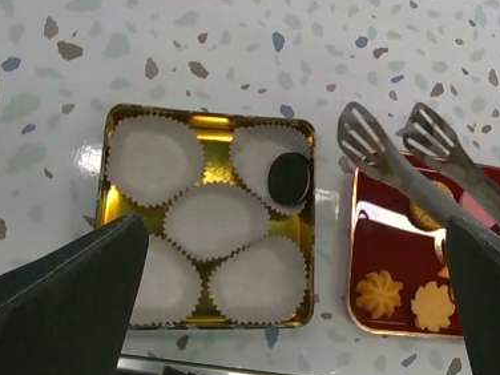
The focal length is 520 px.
The red tray at pixel x=386, y=241 — how far ahead of the fingertips along the approach axis (millimetres)?
173 mm
How long is a straight line from the fingertips to the gold tray at pixel x=214, y=128 (millimetres)?
312 mm
is the red tray at pixel x=386, y=241 more right than the gripper fingers
yes
